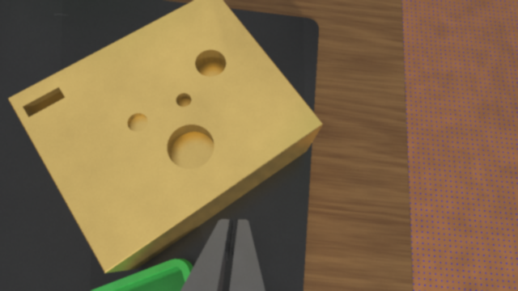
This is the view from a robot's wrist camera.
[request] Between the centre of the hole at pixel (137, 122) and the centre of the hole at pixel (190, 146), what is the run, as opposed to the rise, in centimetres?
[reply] roughly 3.9 cm
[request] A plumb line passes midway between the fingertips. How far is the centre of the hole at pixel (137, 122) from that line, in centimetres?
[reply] roughly 9.5 cm
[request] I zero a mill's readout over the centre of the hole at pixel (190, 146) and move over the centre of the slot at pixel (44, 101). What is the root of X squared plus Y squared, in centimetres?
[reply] roughly 10.1 cm
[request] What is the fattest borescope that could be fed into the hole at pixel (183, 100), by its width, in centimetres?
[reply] roughly 1.0 cm
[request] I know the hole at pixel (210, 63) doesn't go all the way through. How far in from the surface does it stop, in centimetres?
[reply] roughly 1.5 cm
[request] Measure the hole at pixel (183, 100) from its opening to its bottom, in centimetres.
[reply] roughly 0.8 cm
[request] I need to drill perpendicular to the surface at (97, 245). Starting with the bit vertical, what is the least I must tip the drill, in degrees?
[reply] roughly 0°
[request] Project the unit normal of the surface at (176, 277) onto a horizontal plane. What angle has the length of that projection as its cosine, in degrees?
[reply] roughly 90°
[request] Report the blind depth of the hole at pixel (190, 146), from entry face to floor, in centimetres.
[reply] roughly 1.4 cm
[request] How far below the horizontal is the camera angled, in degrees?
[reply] roughly 72°
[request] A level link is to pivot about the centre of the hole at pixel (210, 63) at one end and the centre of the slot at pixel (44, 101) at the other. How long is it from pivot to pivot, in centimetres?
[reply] roughly 11.2 cm
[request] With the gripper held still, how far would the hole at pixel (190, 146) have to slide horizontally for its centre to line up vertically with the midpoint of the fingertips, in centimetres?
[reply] roughly 6.1 cm
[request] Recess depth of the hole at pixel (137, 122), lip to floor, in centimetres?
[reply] roughly 0.5 cm
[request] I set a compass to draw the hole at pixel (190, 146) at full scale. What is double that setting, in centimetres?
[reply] roughly 3.0 cm
